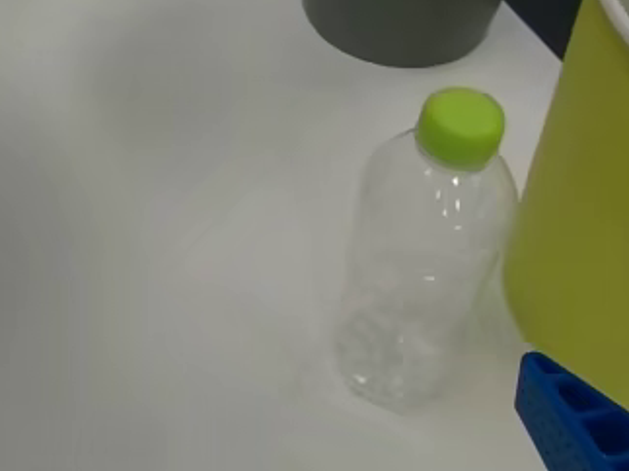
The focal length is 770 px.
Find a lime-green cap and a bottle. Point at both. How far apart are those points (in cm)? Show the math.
Lime-green cap: pixel (460, 127), depth ≈ 27.8 cm
Bottle: pixel (431, 218), depth ≈ 29.9 cm
Gap in the image plane ≈ 3.5 cm
Depth gap = 29.9 − 27.8 = 2.1 cm
Straight-line distance = √(gap in the image plane² + depth gap²) = √(3.5² + 2.1²) = 4.1 cm
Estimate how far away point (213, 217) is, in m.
0.50
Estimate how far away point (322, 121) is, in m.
0.56
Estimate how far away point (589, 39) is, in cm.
31.7
